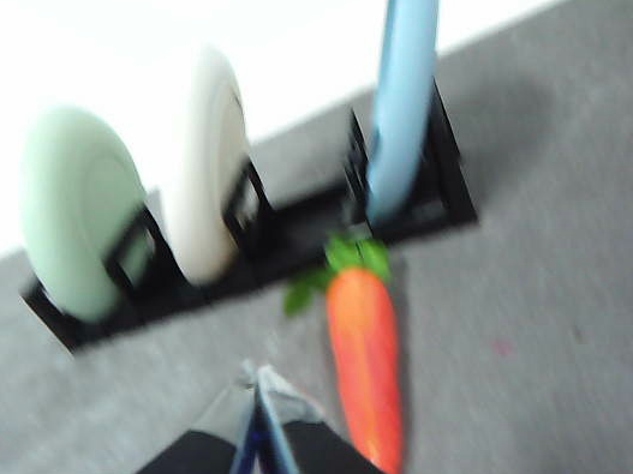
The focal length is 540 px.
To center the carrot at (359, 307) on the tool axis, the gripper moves 6 cm right and 6 cm down.
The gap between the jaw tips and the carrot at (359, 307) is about 20 cm.
